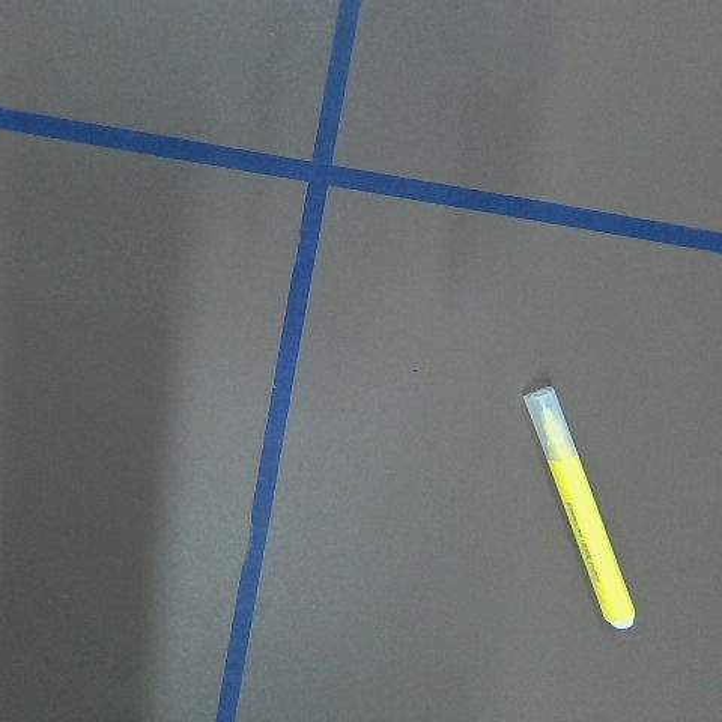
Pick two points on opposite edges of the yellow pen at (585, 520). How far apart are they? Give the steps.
True size ≈ 14.0 cm
Endpoints: (538, 390), (625, 629)
Apparent size = √((625 − 538)² + (629 − 390)²) = 254 px
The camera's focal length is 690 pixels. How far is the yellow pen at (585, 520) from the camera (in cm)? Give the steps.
Distance = focal length × true size / apparent size = 690 × 14.0 / 254 = 38.0 cm
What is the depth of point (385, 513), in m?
0.370
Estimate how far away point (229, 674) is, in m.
0.377
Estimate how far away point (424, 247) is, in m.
0.355
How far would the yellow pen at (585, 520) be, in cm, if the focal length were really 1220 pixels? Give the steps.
Distance = focal length × true size / apparent size = 1220 × 14.0 / 254 = 67.2 cm
